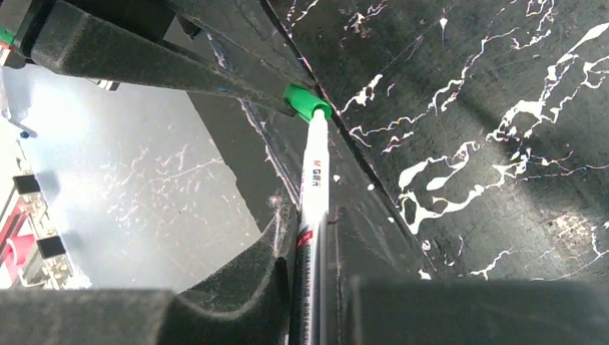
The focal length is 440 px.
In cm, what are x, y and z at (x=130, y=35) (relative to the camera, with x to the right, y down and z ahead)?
(-6.0, -4.7, 15.3)

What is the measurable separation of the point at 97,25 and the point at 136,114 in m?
0.365

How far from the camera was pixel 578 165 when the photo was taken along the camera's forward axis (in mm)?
220

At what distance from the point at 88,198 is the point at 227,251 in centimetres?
27.4

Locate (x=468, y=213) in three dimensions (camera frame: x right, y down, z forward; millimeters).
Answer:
(102, 25, 262)

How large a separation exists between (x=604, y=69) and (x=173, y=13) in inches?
8.15

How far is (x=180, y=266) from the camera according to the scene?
47.0 cm

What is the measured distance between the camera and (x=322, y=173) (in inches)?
6.32

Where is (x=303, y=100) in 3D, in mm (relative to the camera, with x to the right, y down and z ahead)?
(0, -35, 210)

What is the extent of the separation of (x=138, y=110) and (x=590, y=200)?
430 millimetres

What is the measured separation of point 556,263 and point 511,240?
2.6 centimetres

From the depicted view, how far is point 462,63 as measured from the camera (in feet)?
0.829

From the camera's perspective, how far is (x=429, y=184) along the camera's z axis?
277 mm

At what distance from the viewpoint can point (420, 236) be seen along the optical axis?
28.5 centimetres

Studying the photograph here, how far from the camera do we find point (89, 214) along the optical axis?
0.591 meters

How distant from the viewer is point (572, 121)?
21.9cm

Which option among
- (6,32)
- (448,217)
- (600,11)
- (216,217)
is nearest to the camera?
(6,32)

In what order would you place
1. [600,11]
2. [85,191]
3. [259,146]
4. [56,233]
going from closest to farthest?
1. [600,11]
2. [259,146]
3. [85,191]
4. [56,233]

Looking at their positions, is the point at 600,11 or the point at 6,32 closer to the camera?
the point at 6,32

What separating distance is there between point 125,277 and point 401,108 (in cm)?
42.5

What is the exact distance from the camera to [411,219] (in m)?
0.288

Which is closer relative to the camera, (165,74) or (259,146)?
(165,74)

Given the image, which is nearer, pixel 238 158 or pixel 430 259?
pixel 430 259
